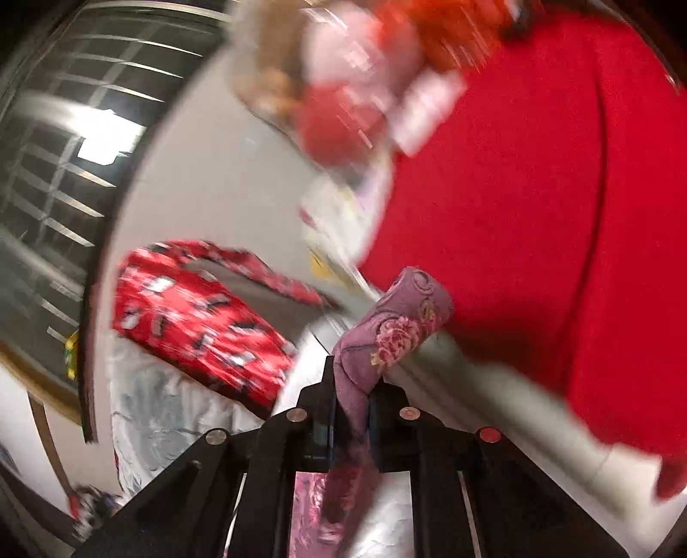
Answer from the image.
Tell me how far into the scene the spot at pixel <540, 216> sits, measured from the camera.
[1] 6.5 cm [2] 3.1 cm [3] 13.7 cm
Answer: [3]
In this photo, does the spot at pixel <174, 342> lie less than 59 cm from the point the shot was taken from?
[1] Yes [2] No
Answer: [1]
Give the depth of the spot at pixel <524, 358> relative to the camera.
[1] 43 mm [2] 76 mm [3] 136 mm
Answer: [3]
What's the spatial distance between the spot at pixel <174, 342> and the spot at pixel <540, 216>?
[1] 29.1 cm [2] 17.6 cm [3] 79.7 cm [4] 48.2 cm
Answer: [4]
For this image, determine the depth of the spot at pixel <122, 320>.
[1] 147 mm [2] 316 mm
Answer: [2]
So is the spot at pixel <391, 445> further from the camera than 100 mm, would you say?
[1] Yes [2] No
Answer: [2]
